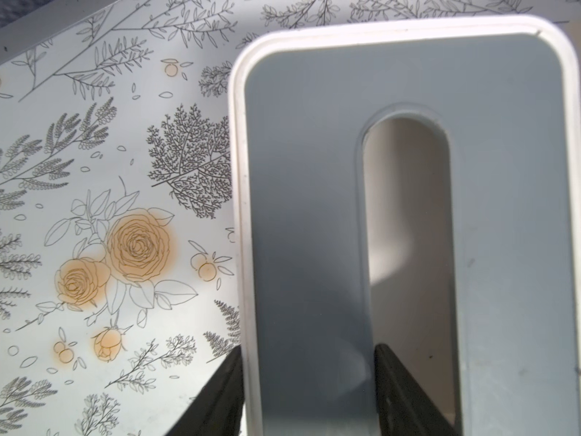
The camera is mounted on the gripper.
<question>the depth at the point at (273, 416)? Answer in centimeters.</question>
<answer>about 8.7cm</answer>
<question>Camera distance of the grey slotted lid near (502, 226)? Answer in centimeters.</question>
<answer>about 8.4cm</answer>
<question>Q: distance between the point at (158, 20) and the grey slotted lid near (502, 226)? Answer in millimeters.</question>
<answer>about 206mm</answer>
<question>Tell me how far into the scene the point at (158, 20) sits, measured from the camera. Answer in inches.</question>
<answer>about 6.0in</answer>
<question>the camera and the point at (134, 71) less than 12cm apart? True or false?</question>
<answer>false</answer>
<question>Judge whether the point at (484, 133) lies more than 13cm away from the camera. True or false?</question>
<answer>false</answer>
